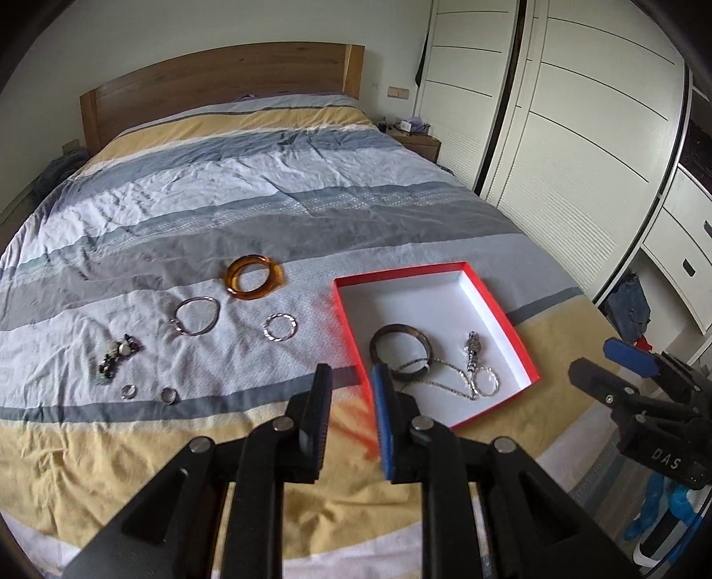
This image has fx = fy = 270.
Can you see whether the wooden headboard at pixel 214,85 or the striped quilt at pixel 223,209 is farther from the camera?
Answer: the wooden headboard
Can you see whether pixel 227,311 or pixel 324,128 is farther from the camera?
Answer: pixel 324,128
Can you see whether pixel 209,224 or the silver watch at pixel 473,348 is farther from the camera?
Answer: pixel 209,224
Can you see whether pixel 130,204 or pixel 339,390 is farther from the camera?
Answer: pixel 130,204
Can you see whether pixel 358,88 or pixel 267,168 is farther from the camera?
Answer: pixel 358,88
Could you tell me how far apart the striped quilt at pixel 223,209 and the silver watch at pixel 473,348 really are?
Answer: 0.522 meters
How far apart are pixel 130,204 and the wooden headboard at pixel 214,85 in real space, point to point?
Answer: 1.155 meters
